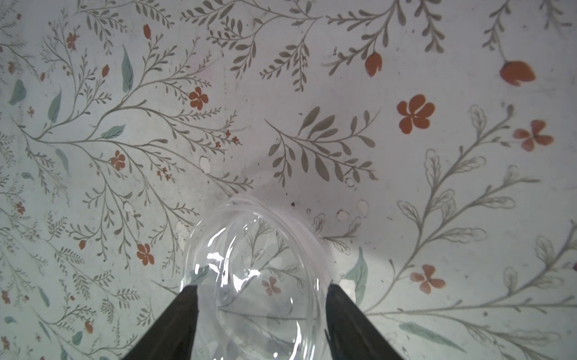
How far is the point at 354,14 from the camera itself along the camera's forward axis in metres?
0.11

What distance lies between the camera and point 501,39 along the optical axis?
0.333 feet

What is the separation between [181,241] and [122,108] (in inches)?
4.31

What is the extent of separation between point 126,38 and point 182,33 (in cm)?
5.3

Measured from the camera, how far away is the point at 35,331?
0.750 feet

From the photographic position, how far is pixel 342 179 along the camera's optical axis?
12.4 cm

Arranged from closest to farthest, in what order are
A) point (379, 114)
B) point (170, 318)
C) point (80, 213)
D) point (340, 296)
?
point (170, 318), point (340, 296), point (379, 114), point (80, 213)

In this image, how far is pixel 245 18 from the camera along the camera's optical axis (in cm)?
12.7

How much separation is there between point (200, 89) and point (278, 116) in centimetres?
5.9

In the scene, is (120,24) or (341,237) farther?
(120,24)

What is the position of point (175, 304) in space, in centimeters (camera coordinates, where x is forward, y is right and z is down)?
(7.8, -4.2, 4.3)

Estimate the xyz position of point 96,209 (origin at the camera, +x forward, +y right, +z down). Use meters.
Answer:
(0.179, -0.174, 0.025)

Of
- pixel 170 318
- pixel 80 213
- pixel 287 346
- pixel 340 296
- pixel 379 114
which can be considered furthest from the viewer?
pixel 80 213

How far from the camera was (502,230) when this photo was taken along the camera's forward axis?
10.9 centimetres

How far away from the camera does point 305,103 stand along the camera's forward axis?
0.12 metres

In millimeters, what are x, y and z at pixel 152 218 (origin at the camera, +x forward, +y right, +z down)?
(163, -108, 28)

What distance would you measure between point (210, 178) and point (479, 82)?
0.15m

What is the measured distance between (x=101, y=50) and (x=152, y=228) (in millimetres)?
142

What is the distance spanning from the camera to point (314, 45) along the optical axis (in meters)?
0.12

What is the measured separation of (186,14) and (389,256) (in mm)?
188

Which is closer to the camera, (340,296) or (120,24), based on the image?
(340,296)

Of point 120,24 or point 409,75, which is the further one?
point 120,24

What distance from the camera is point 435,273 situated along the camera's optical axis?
11.8cm
